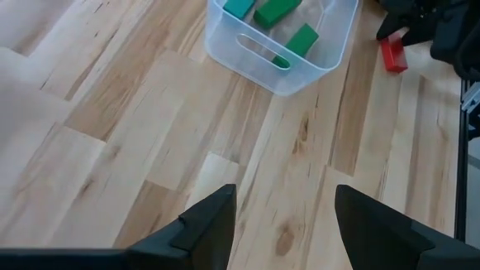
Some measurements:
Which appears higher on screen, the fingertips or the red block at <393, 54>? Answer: the red block at <393, 54>
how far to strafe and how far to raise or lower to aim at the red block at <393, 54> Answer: right by 178mm; up by 56mm
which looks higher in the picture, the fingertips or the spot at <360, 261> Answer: the fingertips
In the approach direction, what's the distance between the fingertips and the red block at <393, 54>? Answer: about 325mm
